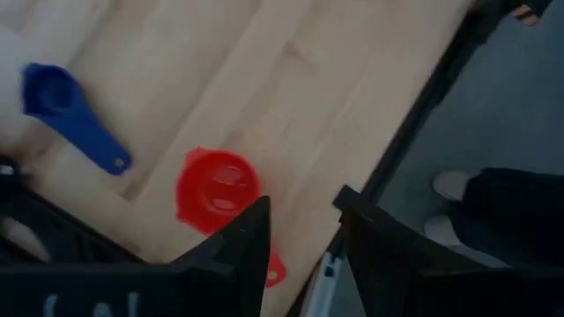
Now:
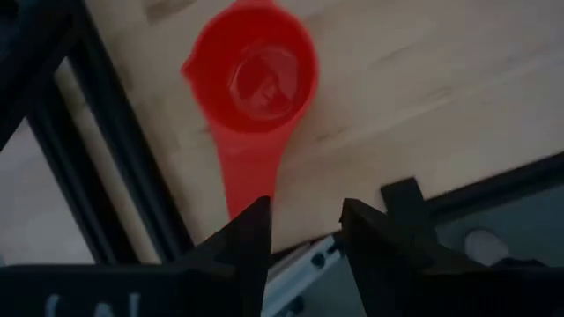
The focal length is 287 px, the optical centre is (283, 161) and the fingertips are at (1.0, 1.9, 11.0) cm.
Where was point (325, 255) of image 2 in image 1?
[331, 266]
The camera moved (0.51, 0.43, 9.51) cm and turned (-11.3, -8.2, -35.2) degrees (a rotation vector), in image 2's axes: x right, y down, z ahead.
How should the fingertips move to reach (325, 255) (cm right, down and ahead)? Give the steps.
Match in image 1: (331, 266)
Lens distortion: small
Corrected for the turn = (331, 266) rotated by (11.3, 8.2, 35.2) degrees = (317, 230)
Disparity in y = 230 - 255 = -25 px
Pixels from centre = 230 - 161 = 69 px
Depth = (focal length * move down - pixels from centre * move ahead) / disparity = (287 * 0.43 - 69 * 9.51) / (-25) = (123.41 - 656.19) / (-25) = -532.78 / (-25) = 21.3 cm
Right of the camera = (x - centre x) * depth / focal length = (325 - 283) * 21.3 / 287 = 3.1 cm
Down from the camera = (y - centre y) * depth / focal length = (255 - 161) * 21.3 / 287 = 7.0 cm
From the fingertips = (right, down, depth) - fingertips = (3.1, 7.0, 21.3) - (1.0, 1.9, 11.0) = (2.1, 5.1, 10.3) cm
Between the fingers? no
